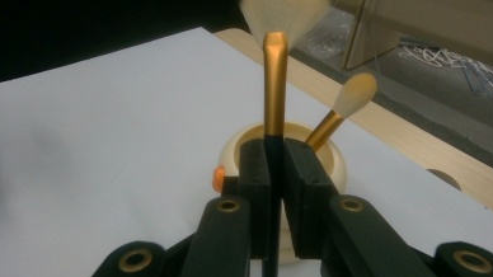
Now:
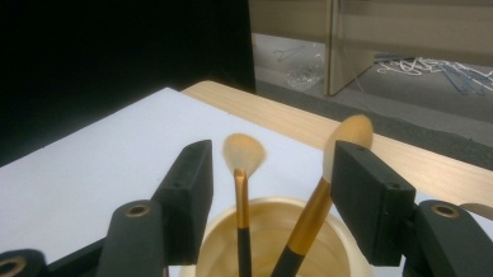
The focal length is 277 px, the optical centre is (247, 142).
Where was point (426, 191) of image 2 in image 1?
[405, 155]
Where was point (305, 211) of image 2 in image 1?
[314, 132]
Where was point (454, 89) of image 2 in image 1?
[467, 88]
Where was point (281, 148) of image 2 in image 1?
[297, 99]
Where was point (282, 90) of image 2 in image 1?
[300, 55]
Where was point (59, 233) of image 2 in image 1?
[110, 129]
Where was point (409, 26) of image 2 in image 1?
[443, 14]
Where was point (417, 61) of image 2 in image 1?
[441, 53]
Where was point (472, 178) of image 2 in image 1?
[444, 153]
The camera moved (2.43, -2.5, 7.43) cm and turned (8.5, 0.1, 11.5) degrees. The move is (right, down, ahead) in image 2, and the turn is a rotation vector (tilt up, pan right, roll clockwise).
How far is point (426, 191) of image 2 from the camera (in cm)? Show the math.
Same point in image 1: (405, 155)
Lens distortion: small
With the camera's turn undone = (405, 155) rotated by (-8.5, -0.1, -11.5) degrees = (409, 164)
Disparity in y = 164 - 191 = -27 px
Pixels from centre = 164 - 142 = 22 px
Depth = (focal length * move down - pixels from centre * move ahead) / disparity = (277 * (-2.5) - 22 * 7.43) / (-27) = (-692.5 - 163.46) / (-27) = -855.96 / (-27) = 31.7 cm
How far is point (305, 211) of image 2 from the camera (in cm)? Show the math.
Same point in image 1: (314, 132)
Lens distortion: small
With the camera's turn undone = (314, 132) rotated by (-8.5, -0.1, -11.5) degrees = (314, 160)
Disparity in y = 160 - 211 = -51 px
Pixels from centre = 160 - 142 = 18 px
Depth = (focal length * move down - pixels from centre * move ahead) / disparity = (277 * (-2.5) - 18 * 7.43) / (-51) = (-692.5 - 133.74) / (-51) = -826.24 / (-51) = 16.2 cm
